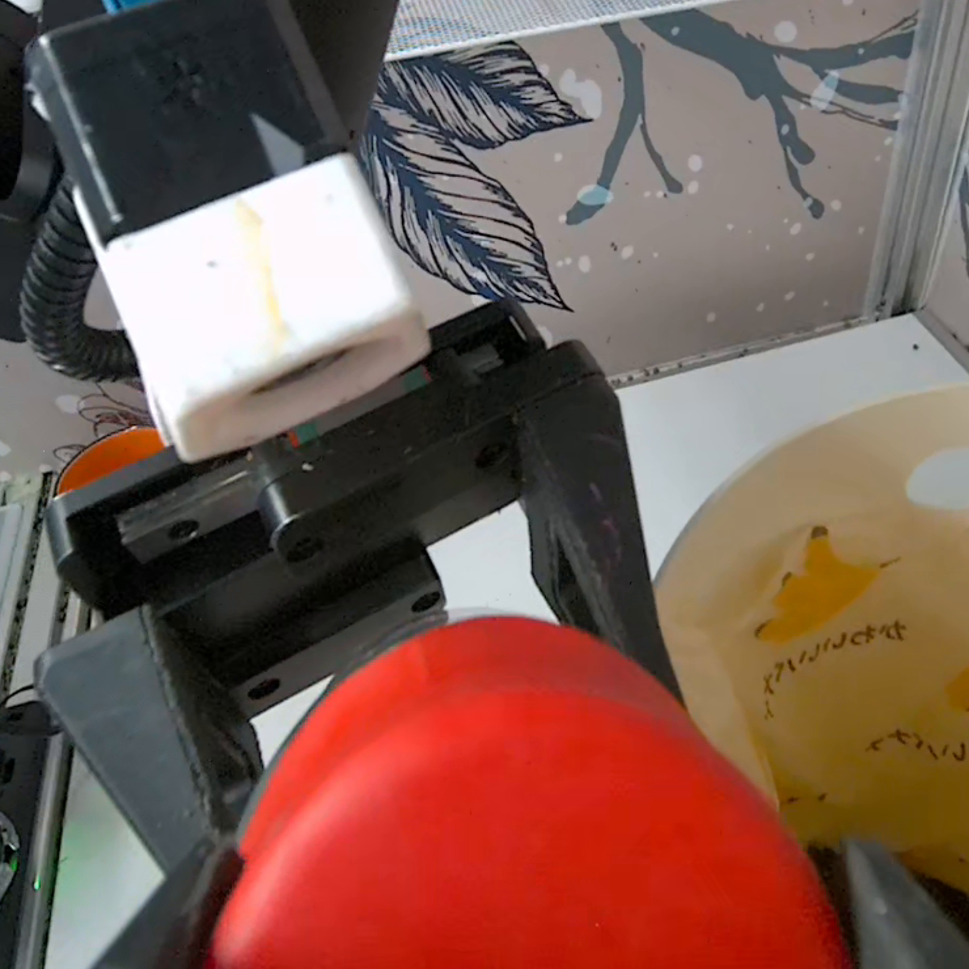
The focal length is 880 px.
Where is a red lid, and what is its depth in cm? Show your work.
Pixel: (529, 968)
Edges: (230, 899), (822, 895)
Apparent size = √((822 − 230)² + (899 − 895)²) = 592 px
True size ≈ 5.3 cm
Distance from the camera = focal length × true size ÷ apparent size = 880 × 5.3 ÷ 592 = 7.9 cm
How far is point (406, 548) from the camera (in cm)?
18.4
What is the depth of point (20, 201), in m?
0.202
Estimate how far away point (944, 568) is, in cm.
33.6
